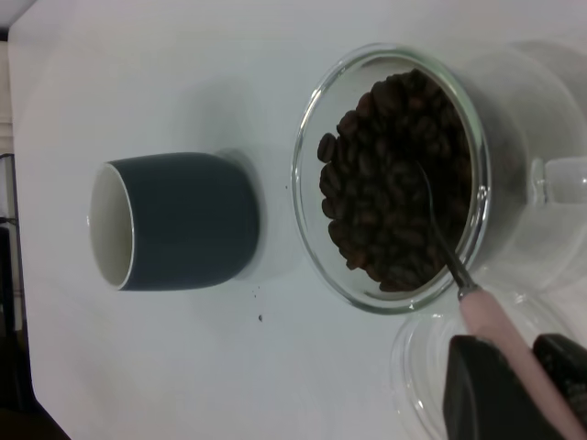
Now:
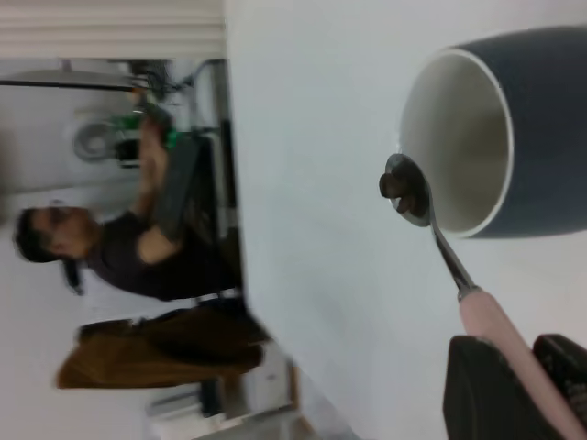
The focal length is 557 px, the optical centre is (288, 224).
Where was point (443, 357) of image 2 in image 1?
[166, 403]
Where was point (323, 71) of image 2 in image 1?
[84, 170]
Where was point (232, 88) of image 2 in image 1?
[17, 181]
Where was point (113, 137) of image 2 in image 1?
out of view
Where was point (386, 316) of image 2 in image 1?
[131, 377]
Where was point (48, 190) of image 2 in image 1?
out of view
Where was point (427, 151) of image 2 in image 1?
[109, 232]
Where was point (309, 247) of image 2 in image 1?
[78, 324]
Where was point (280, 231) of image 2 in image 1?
[55, 312]
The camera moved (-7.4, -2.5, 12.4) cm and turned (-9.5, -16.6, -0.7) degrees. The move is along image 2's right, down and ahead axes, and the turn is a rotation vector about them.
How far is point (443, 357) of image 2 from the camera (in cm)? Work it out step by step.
Same point in image 1: (166, 403)
Lens distortion: small
With the camera's turn undone = (166, 403) rotated by (9.5, 16.6, 0.7) degrees = (330, 302)
Shift in x = 330 - 443 = -113 px
Pixels from centre = 330 - 288 = 42 px
Depth = (focal length * move right - pixels from centre * move ahead) / shift = (557 * (-7.4) - 42 * 12.4) / (-113) = (-4121.8 - 520.8) / (-113) = -4642.6 / (-113) = 41.1 cm
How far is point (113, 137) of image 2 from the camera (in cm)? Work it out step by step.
Same point in image 1: out of view, so can't triangulate
Estimated depth: about 300.8 cm
